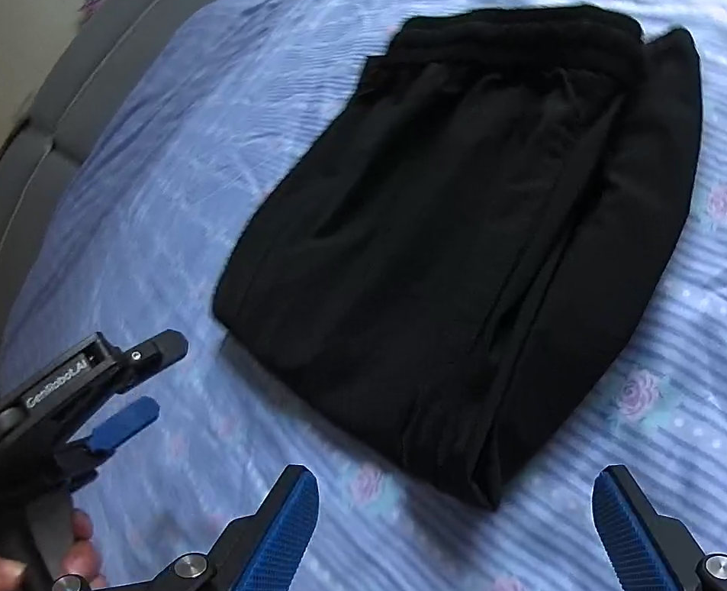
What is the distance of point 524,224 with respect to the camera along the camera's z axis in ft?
0.70

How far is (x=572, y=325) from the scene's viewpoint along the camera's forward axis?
17.6cm

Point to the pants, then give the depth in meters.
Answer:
[464,246], 0.232 meters

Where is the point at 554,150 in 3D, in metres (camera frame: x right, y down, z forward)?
(0.095, -0.077, 0.218)

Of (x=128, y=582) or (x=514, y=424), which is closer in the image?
(x=514, y=424)

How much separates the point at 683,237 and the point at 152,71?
136.0 centimetres

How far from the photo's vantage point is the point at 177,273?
463 millimetres

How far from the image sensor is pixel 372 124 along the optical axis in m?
0.30

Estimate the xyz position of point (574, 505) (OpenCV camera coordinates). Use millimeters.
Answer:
(80, 82, 156)

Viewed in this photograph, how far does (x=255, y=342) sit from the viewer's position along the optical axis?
293mm

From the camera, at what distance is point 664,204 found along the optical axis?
172 mm

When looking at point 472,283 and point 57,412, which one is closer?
point 57,412

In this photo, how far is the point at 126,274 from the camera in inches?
23.28

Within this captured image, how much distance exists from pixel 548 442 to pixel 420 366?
70 millimetres

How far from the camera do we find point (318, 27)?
0.59 metres

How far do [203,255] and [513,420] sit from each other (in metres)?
0.35

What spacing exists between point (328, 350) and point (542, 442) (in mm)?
131

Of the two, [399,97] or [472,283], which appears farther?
[399,97]
